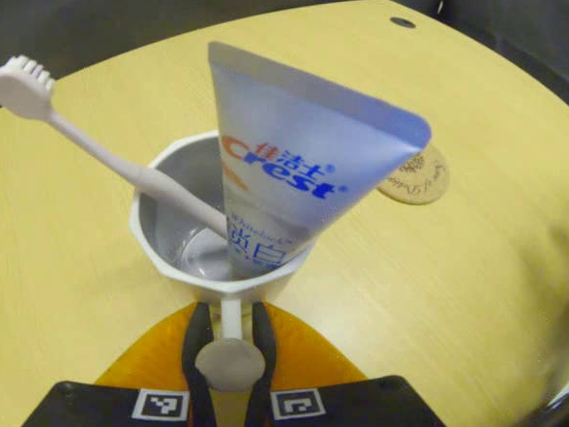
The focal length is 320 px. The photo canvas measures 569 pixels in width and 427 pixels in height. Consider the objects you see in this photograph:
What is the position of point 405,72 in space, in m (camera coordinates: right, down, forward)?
(0.195, -0.227, 0.392)

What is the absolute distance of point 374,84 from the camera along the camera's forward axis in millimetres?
367

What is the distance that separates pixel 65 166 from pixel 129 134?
8.5 cm

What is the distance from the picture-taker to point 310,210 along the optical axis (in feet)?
0.268

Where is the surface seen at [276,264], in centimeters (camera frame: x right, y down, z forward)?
(-0.3, 2.3, 12.0)

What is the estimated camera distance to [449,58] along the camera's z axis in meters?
0.435

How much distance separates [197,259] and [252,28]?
0.476 metres

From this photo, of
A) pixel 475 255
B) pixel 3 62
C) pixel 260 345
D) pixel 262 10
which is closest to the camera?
pixel 260 345

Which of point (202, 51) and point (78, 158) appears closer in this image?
point (78, 158)

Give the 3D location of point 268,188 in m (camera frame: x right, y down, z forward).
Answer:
(-0.004, -0.007, 0.078)

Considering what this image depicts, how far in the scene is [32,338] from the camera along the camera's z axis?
6.76 inches

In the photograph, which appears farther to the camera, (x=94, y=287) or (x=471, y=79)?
(x=471, y=79)

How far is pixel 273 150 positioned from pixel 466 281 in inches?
10.12

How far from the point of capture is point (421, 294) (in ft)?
0.756

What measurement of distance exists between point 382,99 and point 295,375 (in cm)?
36.3

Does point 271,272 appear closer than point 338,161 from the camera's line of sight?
No

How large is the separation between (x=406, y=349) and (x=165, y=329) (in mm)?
185

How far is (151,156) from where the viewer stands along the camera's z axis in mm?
283

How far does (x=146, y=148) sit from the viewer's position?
288mm

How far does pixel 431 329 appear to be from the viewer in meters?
0.215

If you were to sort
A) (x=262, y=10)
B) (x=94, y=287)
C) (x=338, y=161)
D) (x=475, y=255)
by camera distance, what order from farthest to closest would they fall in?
(x=262, y=10)
(x=475, y=255)
(x=94, y=287)
(x=338, y=161)

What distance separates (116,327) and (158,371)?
143 millimetres

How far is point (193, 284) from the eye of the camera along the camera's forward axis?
0.113m
